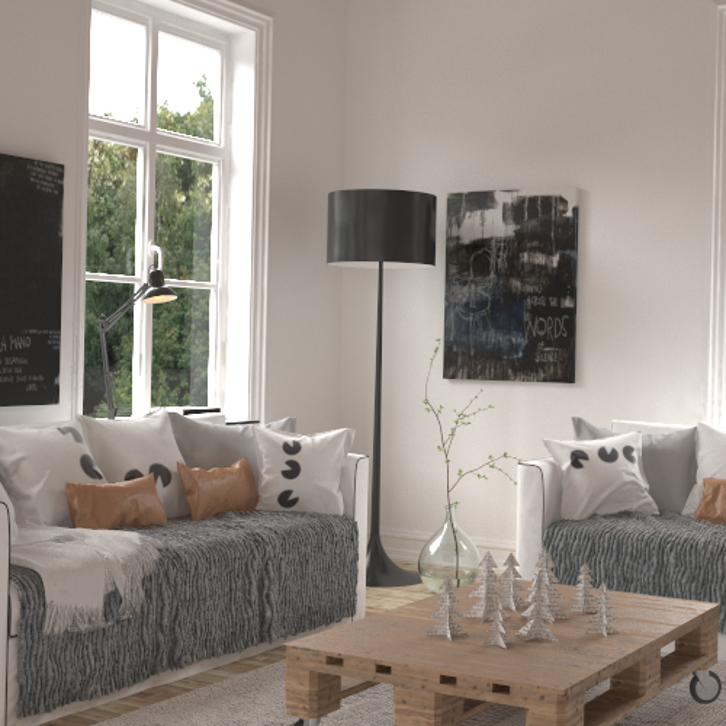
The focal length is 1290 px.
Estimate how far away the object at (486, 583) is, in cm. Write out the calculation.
Endpoints: (490, 552), (472, 617)
Real span ≈ 19.4 cm
Span in the image = √((490 - 472)² + (617 - 552)²) = 67 px
Depth = focal length · real span / span in the image = 1290 · 19.4 / 67 = 373.5 cm
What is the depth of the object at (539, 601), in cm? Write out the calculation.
Endpoints: (543, 569), (520, 637)
Real span ≈ 18.9 cm
Span in the image = √((543 - 520)² + (637 - 569)²) = 72 px
Depth = focal length · real span / span in the image = 1290 · 18.9 / 72 = 338.6 cm
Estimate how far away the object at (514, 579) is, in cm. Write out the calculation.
Endpoints: (508, 554), (520, 613)
Real span ≈ 17.8 cm
Span in the image = √((520 - 508)² + (613 - 554)²) = 60 px
Depth = focal length · real span / span in the image = 1290 · 17.8 / 60 = 382.7 cm
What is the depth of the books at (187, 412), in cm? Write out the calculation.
Endpoints: (148, 411), (221, 412)
Real span ≈ 31.8 cm
Span in the image = √((221 - 148)² + (412 - 411)²) = 73 px
Depth = focal length · real span / span in the image = 1290 · 31.8 / 73 = 561.9 cm
